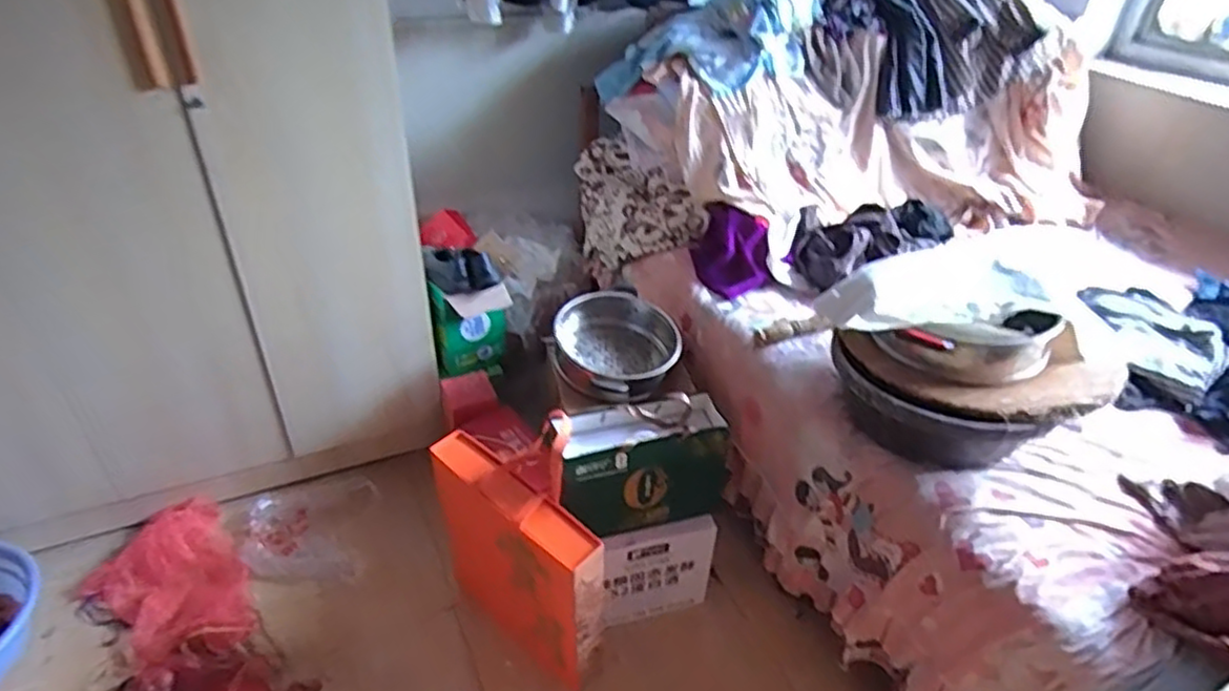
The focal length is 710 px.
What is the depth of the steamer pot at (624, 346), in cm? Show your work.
Edge pixels: (550, 341), (682, 341)
True span ≈ 34.6 cm
Span in pixels = 682 - 550 = 132 px
Depth = focal length * true span / span in pixels = 710 * 34.6 / 132 = 186.1 cm
